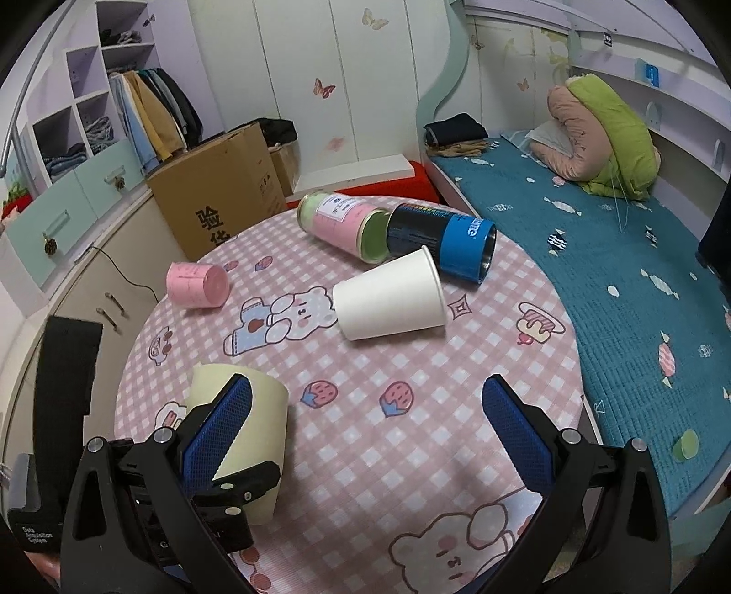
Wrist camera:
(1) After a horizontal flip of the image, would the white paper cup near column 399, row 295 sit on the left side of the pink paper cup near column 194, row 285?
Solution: Yes
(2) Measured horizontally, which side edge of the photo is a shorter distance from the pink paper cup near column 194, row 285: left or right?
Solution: Left
